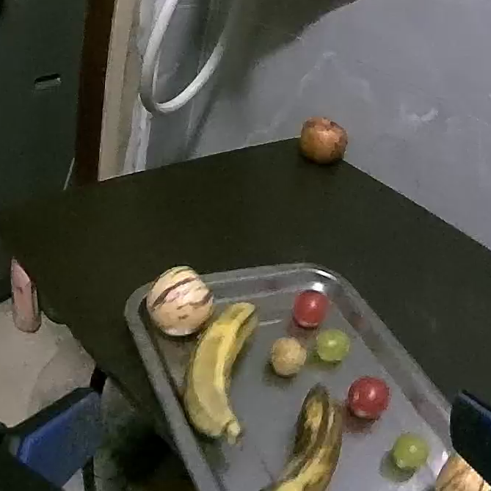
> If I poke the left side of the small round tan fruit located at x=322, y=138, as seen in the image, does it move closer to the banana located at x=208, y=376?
no
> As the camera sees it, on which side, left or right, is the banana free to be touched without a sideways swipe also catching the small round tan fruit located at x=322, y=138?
left
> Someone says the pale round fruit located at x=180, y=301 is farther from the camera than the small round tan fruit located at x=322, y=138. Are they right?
no
